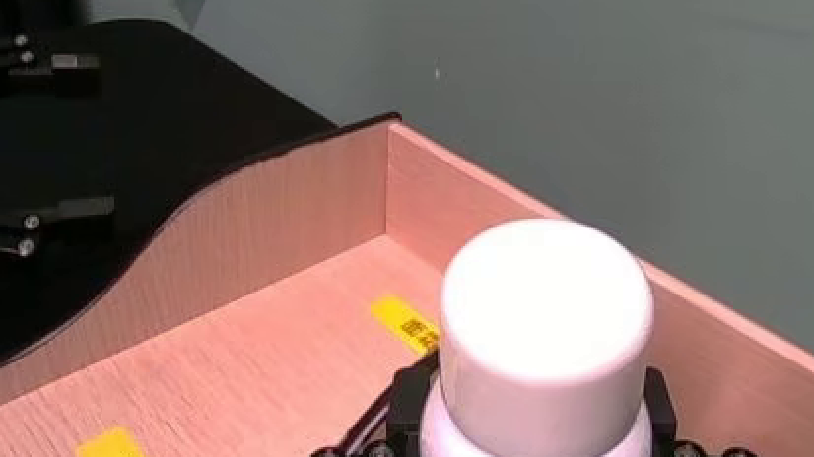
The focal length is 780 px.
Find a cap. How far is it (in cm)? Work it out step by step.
Position in the image: (546, 314)
Endpoints: (442, 342), (647, 342)
Size in the image = 647 - 442 = 205 px
Actual size ≈ 3.2 cm
Distance = focal length · actual size / size in the image = 780 · 3.2 / 205 = 12.2 cm
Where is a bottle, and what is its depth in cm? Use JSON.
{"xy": [533, 442], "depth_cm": 11.9}
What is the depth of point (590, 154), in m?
0.442
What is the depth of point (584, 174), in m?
0.450
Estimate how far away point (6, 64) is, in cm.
31.3
